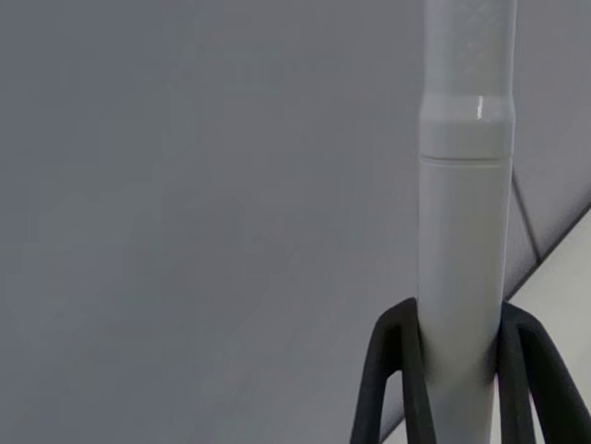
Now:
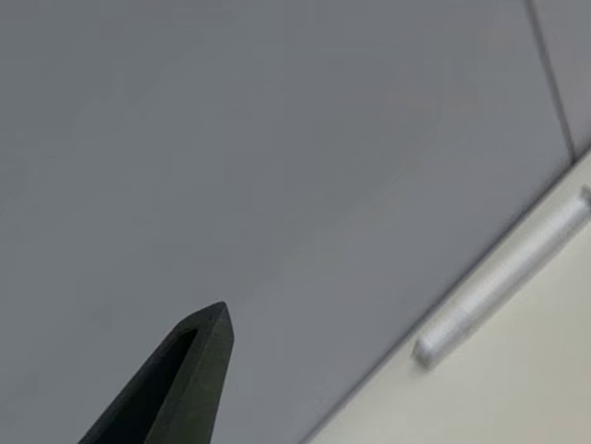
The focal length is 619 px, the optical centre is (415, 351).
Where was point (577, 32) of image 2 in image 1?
[534, 91]
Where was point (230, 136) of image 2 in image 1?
out of view
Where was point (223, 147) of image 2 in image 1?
out of view
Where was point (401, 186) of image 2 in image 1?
[292, 302]
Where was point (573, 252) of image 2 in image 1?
hidden
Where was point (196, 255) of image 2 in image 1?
out of view
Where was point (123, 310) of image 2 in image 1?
out of view
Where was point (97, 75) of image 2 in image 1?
out of view
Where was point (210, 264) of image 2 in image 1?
out of view
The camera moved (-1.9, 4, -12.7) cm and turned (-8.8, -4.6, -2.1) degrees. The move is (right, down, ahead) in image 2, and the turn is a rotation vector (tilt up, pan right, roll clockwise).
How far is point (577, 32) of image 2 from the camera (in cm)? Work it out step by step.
Same point in image 1: (534, 91)
Lens distortion: small
Without the rotation = (534, 91) rotated by (8.8, 4.6, 2.1) degrees = (611, -30)
Disparity in y = -30 - 32 = -62 px
Pixels from centre = -30 - 351 = -381 px
Depth = (focal length * move down - pixels from centre * move ahead) / disparity = (619 * 4 - (-381) * (-12.7)) / (-62) = (2476 - 4838.7) / (-62) = -2362.7 / (-62) = 38.1 cm
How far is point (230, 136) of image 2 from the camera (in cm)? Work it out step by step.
Same point in image 1: out of view, so can't triangulate
Depth by eye: about 29.4 cm
